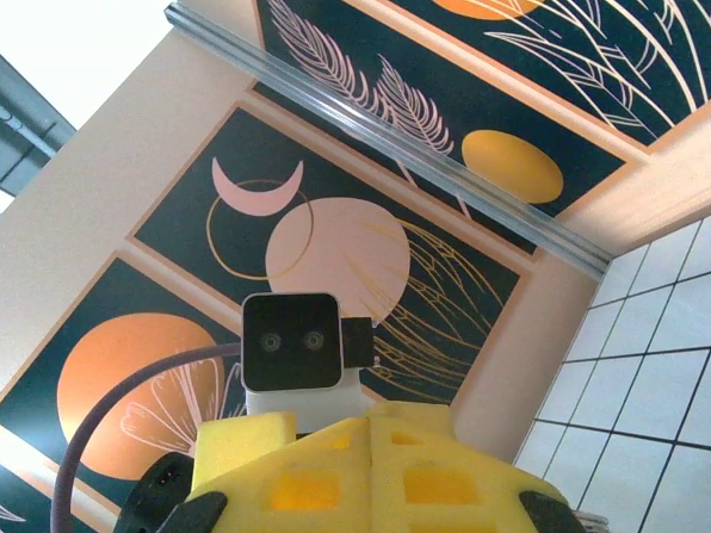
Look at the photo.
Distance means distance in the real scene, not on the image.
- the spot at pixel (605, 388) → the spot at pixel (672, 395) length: 124 millimetres
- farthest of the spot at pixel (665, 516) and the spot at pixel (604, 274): the spot at pixel (604, 274)
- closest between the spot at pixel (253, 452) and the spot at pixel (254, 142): the spot at pixel (253, 452)
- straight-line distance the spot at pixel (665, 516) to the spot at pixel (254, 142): 791 millimetres
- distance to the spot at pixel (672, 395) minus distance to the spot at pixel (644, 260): -212 millimetres
